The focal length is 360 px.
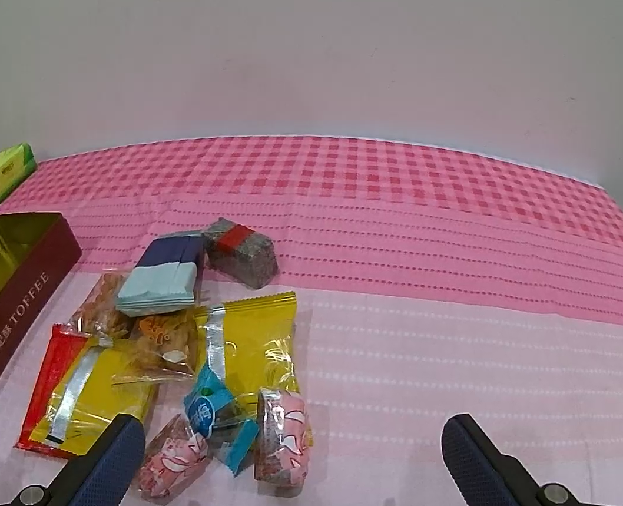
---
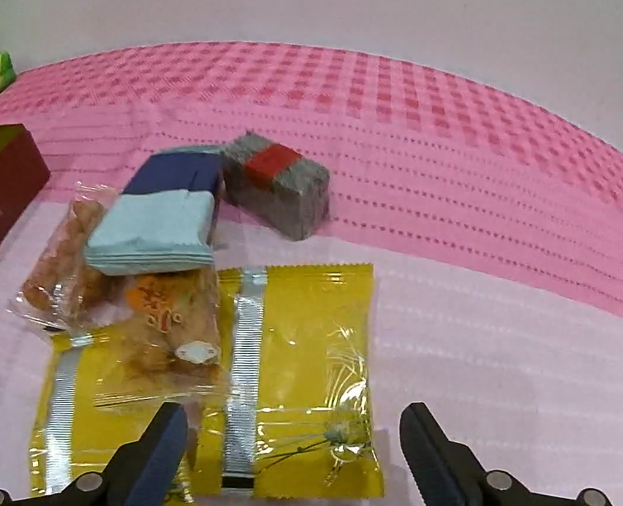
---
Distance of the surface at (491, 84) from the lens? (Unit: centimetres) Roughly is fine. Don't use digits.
Thirty-seven centimetres.

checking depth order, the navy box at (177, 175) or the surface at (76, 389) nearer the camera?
The surface at (76, 389).

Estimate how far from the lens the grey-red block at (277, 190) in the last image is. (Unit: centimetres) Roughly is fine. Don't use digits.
Eighteen centimetres.

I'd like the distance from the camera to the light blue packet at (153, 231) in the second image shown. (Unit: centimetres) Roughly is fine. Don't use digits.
Fourteen centimetres.

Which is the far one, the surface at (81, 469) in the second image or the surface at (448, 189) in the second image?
The surface at (448, 189) in the second image.

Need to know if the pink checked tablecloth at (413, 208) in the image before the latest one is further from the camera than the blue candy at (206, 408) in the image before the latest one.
Yes.

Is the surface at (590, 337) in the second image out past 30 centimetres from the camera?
No.

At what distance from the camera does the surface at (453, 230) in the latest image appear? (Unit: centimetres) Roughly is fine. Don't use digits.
Twenty-one centimetres.

